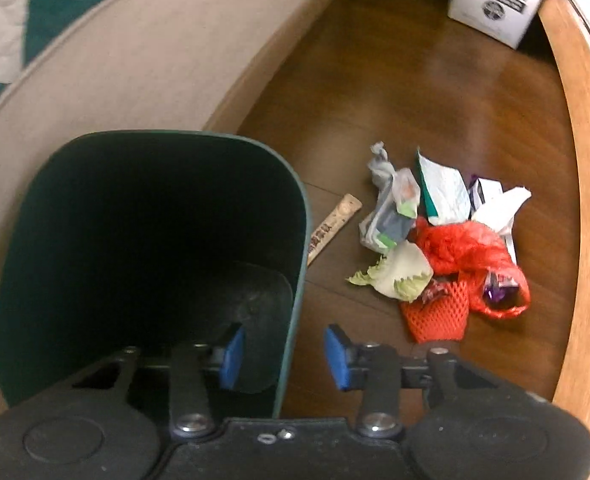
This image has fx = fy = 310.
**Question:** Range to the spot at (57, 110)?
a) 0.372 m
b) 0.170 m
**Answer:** b) 0.170 m

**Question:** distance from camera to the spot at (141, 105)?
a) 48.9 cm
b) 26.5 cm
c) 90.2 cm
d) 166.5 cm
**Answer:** b) 26.5 cm

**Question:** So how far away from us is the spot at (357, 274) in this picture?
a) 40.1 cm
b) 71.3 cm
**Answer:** a) 40.1 cm

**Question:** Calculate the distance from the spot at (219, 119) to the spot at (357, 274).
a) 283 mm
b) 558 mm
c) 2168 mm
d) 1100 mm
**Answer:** a) 283 mm

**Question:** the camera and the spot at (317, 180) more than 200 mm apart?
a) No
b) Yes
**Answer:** b) Yes

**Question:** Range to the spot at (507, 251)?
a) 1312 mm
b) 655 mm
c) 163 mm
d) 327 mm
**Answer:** d) 327 mm

